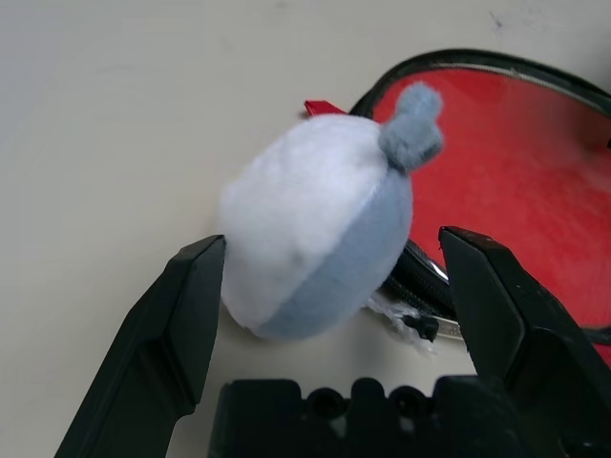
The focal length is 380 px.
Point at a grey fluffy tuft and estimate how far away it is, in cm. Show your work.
Location: (410, 140)
Opposite edges: (394, 166), (437, 94)
Apparent size = sqrt((437 - 394)^2 + (166 - 94)^2) = 84 px
True size ≈ 2.5 cm
Depth = focal length * true size / apparent size = 380 * 2.5 / 84 = 11.3 cm
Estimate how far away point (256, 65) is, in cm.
24.3
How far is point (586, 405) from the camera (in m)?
0.064
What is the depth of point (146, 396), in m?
0.075
